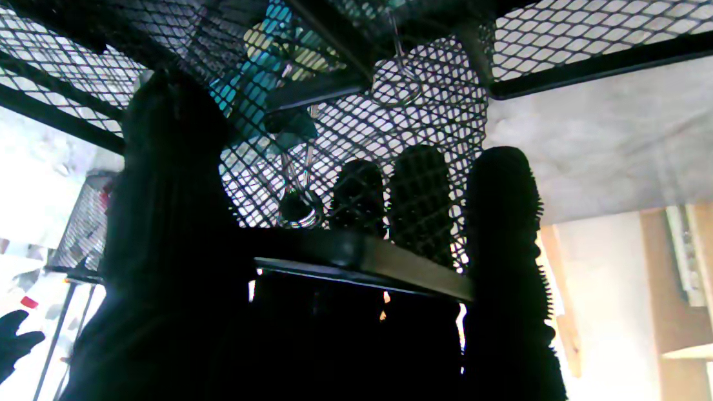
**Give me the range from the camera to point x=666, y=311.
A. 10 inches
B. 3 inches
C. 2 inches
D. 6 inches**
A.

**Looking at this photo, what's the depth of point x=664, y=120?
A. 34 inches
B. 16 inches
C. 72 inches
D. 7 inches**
D.

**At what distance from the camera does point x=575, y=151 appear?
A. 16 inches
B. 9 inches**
B.

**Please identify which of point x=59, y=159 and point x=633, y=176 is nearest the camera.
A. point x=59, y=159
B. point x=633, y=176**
B.

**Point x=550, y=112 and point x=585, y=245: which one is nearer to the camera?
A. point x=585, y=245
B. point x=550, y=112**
B.

